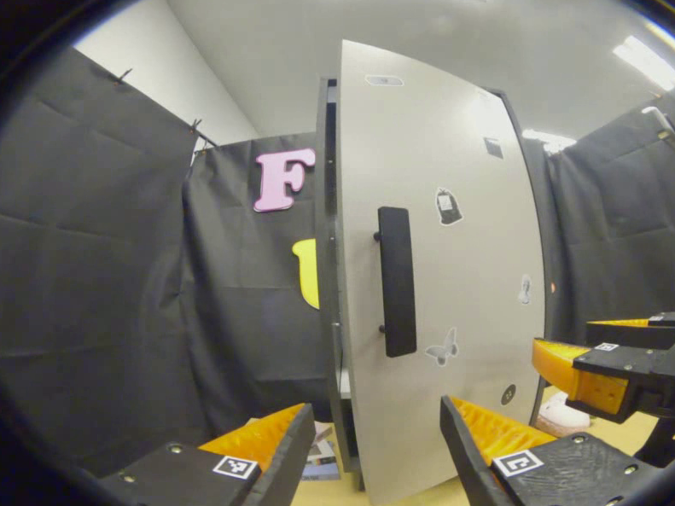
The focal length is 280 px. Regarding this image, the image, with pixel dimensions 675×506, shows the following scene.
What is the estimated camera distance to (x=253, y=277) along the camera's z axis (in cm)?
108.9

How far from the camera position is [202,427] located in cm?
87.0

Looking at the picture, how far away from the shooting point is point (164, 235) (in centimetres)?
100.6

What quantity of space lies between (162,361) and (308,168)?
1.14m

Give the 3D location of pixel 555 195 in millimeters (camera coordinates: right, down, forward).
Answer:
(1117, -355, 1053)

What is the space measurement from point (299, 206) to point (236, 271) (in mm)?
409

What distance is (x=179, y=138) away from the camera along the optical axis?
109.4cm

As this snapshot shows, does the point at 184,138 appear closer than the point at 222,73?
Yes

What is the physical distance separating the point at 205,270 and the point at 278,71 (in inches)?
67.40

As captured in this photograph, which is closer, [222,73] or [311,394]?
[311,394]

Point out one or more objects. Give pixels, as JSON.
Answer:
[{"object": "cabinet door", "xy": [447, 291]}]

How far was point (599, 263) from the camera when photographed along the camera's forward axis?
0.78m

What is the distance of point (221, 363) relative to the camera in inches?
39.14

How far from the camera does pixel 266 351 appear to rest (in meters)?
1.00

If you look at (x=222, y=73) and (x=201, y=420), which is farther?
(x=222, y=73)

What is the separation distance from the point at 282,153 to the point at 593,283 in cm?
161.4

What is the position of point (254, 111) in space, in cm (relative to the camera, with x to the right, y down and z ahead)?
(-75.1, -137.9, 199.0)

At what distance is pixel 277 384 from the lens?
0.97m
